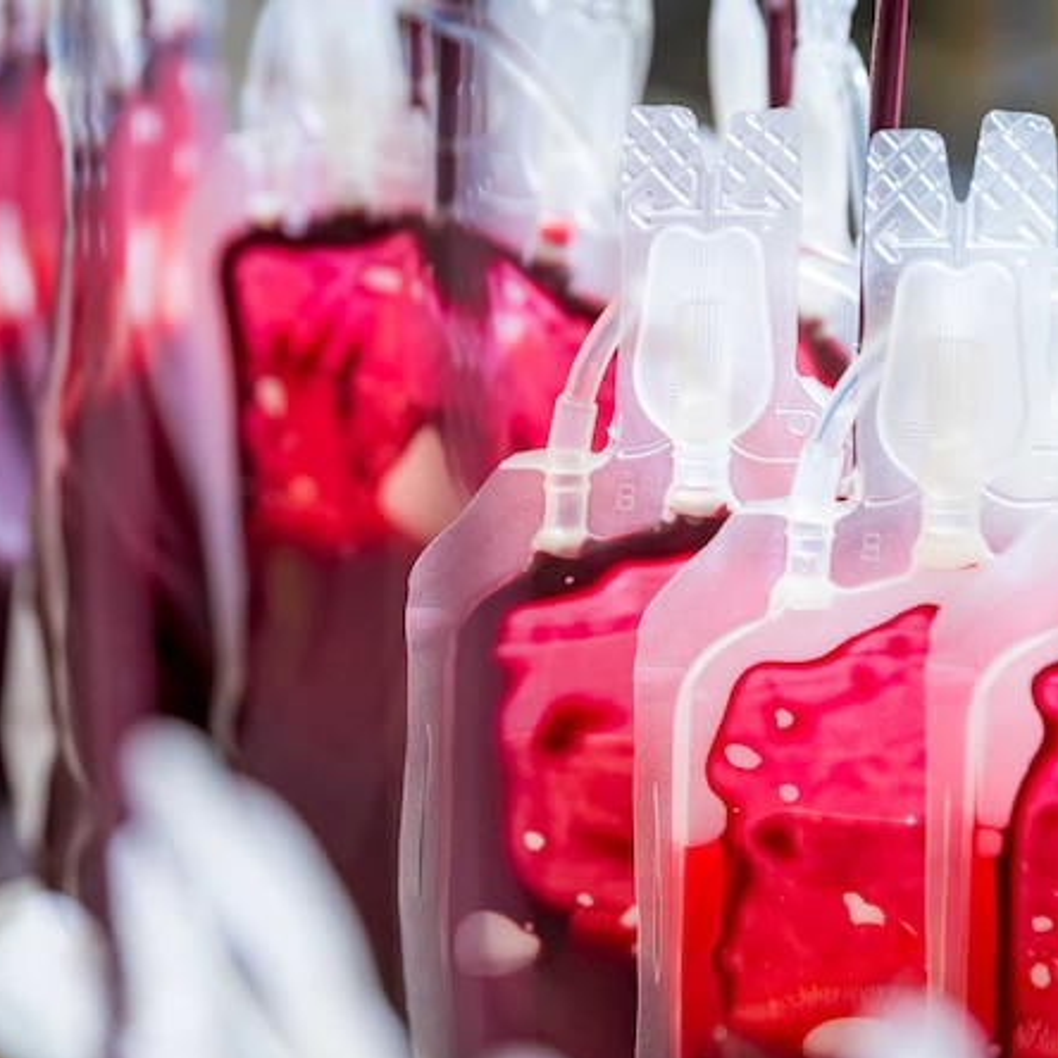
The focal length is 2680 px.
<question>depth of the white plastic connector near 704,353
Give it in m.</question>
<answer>The depth is 0.355 meters.</answer>
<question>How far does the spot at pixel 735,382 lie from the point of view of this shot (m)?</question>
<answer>Roughly 0.356 meters.</answer>
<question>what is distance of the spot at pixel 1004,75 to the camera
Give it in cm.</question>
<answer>The camera is 33.7 centimeters from the spot at pixel 1004,75.</answer>
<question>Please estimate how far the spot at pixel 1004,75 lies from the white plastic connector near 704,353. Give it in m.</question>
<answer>~0.052 meters</answer>
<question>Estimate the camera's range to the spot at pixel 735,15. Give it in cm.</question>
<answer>35.4 centimeters from the camera.</answer>
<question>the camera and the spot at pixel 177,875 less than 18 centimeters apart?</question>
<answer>Nope</answer>
